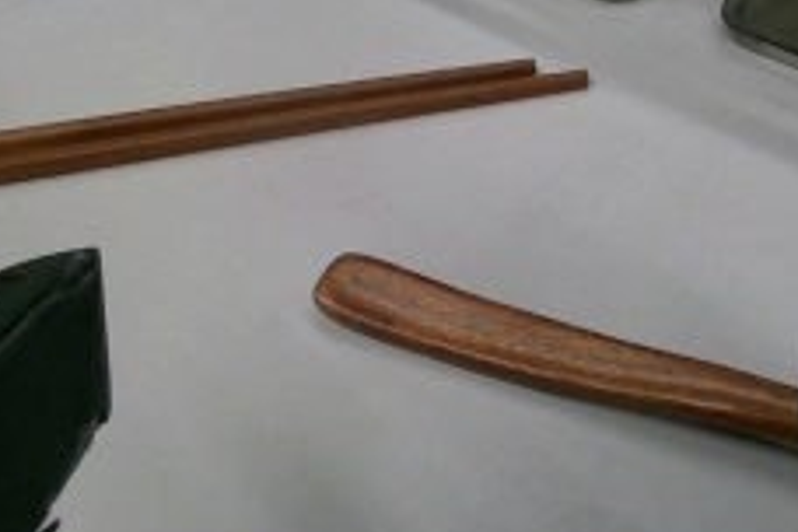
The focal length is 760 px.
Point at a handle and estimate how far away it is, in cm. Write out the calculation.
Location: (390, 302)
Edge pixels: (560, 389), (579, 329)
Size in the image = √((579 − 560)² + (389 − 329)²) = 63 px
Real size ≈ 1.2 cm
Depth = focal length × real size / size in the image = 760 × 1.2 / 63 = 14.5 cm
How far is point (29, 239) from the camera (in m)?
0.196
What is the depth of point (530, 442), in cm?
13.9
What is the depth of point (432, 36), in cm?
22.5
